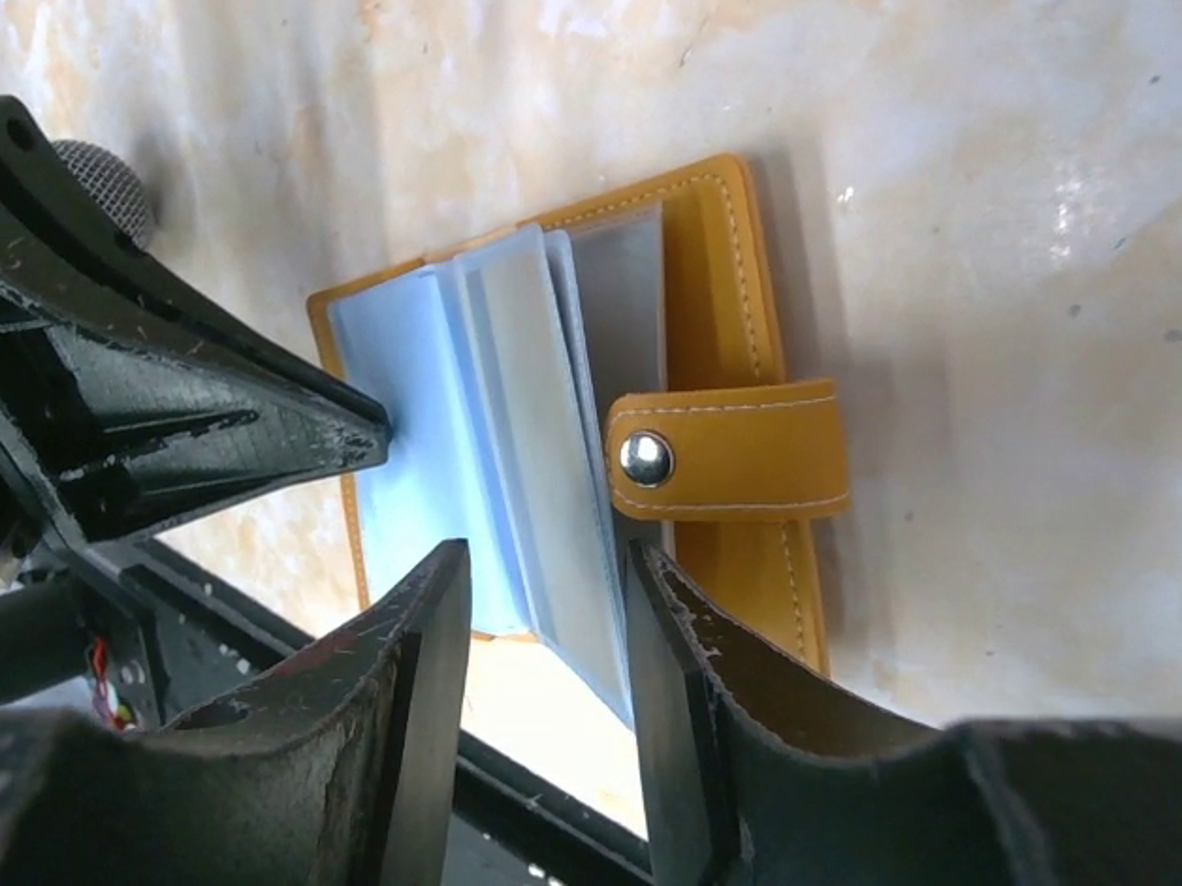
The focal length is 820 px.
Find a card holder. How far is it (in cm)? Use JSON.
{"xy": [753, 482], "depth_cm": 13.3}
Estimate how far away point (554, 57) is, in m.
0.17
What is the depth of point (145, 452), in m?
0.20
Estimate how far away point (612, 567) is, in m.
0.16
